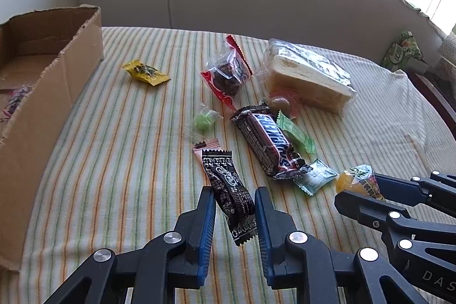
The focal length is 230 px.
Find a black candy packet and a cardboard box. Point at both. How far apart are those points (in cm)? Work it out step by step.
Black candy packet: pixel (232, 195), depth ≈ 11.0 cm
Cardboard box: pixel (51, 52), depth ≈ 21.7 cm
Offset across the image ≈ 27.2 cm
Depth offset = 21.7 - 11.0 = 10.7 cm
Total distance = √(offset across the image² + depth offset²) = √(27.2² + 10.7²) = 29.2 cm
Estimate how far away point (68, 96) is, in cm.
16.0
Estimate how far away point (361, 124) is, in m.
0.260
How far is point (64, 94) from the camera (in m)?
0.153
